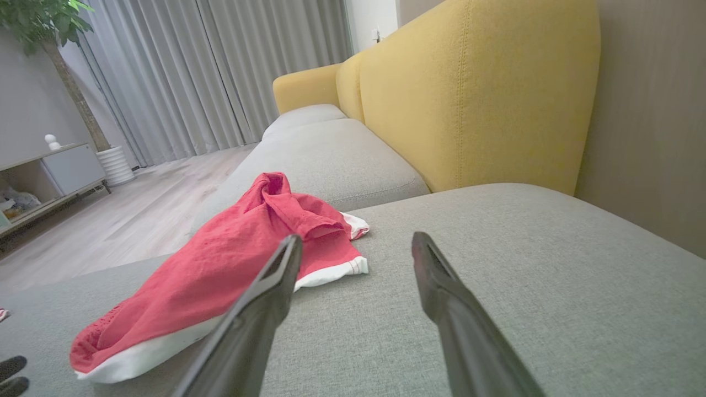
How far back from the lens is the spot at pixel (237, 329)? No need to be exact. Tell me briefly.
67 millimetres from the camera.
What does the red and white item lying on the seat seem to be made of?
It seems to be made of soft fabric.
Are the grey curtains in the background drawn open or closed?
Drawn closed
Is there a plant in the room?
Yes, there is.
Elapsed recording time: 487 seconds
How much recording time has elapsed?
487 seconds
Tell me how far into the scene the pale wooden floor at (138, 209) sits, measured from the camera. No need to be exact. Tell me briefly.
Around 1874 millimetres.
